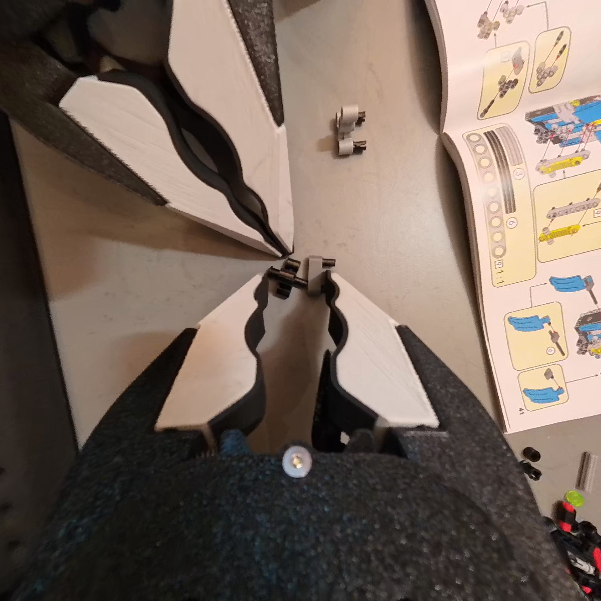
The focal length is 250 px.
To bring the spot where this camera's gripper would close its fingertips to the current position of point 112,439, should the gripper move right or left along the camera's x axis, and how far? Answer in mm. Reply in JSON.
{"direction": "left", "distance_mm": 43}

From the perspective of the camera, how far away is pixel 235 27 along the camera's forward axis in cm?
7.7

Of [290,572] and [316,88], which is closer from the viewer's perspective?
[290,572]

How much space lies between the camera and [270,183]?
11.1 centimetres

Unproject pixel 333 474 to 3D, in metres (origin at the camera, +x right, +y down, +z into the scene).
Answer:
(0.007, 0.034, 0.049)

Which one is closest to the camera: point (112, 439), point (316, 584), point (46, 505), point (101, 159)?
point (316, 584)

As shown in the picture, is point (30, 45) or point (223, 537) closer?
point (223, 537)

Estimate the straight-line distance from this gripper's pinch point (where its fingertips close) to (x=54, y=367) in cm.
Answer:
16.2

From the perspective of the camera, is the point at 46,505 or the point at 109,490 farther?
the point at 46,505

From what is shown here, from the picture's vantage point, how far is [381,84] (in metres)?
0.149

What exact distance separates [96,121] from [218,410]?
0.103 meters

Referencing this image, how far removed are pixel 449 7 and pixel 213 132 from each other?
0.141 metres

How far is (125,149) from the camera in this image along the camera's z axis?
0.302 feet

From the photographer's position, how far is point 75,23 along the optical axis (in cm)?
7.3

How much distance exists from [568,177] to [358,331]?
15.2 centimetres

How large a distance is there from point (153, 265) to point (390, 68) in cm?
18.4

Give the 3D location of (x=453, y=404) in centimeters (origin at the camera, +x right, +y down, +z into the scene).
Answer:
(4.0, 2.7, 6.6)

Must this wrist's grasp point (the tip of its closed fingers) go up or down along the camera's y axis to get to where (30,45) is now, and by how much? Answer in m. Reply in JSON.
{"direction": "up", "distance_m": 0.057}

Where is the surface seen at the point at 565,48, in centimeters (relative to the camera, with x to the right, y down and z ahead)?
(13.8, -13.1, 13.1)

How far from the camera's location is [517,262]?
0.144m

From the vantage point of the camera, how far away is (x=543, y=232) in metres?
0.141

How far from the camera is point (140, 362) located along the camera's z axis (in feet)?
0.526

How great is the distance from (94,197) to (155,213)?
0.039 m

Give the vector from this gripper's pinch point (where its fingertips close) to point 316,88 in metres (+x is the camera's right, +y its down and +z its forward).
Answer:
(0.011, -0.111, -0.002)

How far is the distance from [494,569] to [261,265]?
144 millimetres

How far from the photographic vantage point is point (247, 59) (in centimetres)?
8.2

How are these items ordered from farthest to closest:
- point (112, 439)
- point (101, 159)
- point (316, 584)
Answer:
point (101, 159) → point (112, 439) → point (316, 584)
